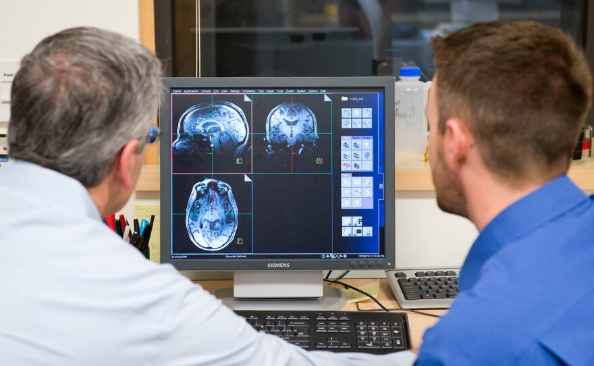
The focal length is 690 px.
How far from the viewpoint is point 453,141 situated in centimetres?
108

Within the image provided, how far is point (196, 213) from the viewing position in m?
1.60

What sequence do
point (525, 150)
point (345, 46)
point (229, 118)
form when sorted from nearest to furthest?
point (525, 150) < point (229, 118) < point (345, 46)

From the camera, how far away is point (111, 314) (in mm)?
896

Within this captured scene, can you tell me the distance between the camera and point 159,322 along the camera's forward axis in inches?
36.5

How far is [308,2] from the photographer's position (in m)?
2.20

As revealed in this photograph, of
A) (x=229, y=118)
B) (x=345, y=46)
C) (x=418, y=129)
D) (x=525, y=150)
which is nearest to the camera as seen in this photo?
(x=525, y=150)

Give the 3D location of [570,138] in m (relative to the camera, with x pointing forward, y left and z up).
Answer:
(1.03, -0.41, 0.07)

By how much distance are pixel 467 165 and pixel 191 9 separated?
1216 millimetres

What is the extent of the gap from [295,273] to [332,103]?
1.35ft

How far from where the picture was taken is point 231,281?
1835mm

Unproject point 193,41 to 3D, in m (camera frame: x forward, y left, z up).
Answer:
(2.06, 0.31, 0.42)

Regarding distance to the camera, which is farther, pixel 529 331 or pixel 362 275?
pixel 362 275

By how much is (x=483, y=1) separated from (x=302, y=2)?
60cm

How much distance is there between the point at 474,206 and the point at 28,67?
2.33 ft

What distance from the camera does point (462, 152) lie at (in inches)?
42.5

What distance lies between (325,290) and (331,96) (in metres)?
0.49

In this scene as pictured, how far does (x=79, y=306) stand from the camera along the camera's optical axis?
88 cm

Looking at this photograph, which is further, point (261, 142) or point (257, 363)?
point (261, 142)

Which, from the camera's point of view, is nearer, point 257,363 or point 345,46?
point 257,363

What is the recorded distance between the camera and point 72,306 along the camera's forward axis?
0.88 m

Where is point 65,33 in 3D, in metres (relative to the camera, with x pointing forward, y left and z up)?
(1.02, 0.34, 0.22)

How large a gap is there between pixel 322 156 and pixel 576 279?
782 millimetres
